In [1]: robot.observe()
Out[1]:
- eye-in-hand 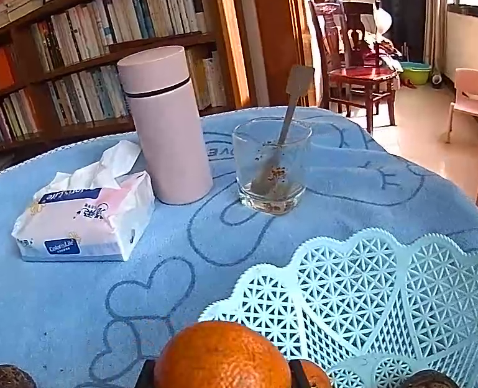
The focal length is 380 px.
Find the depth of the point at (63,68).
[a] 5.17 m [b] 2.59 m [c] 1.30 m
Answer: [c] 1.30 m
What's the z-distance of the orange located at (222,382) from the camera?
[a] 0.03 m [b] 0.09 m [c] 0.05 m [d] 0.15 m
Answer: [b] 0.09 m
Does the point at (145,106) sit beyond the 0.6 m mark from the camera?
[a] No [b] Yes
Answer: [a] No
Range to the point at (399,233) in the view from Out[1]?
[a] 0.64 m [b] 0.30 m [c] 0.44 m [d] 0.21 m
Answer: [b] 0.30 m
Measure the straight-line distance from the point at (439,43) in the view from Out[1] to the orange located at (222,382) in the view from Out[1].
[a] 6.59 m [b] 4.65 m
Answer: [b] 4.65 m
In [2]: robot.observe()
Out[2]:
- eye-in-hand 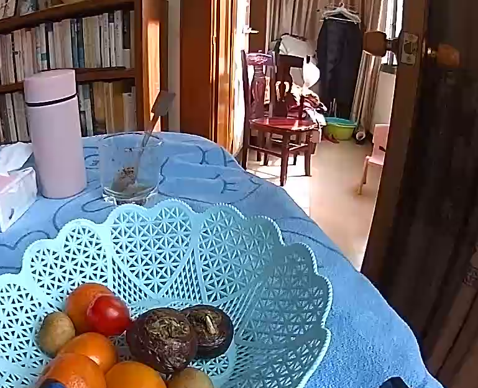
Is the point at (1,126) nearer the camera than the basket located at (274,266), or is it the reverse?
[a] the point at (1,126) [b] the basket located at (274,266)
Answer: [b] the basket located at (274,266)
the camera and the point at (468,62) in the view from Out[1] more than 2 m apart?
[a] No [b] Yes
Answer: [b] Yes
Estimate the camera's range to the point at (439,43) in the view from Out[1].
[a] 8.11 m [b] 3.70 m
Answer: [b] 3.70 m
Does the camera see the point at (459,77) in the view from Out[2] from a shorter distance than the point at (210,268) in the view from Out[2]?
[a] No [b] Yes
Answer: [a] No
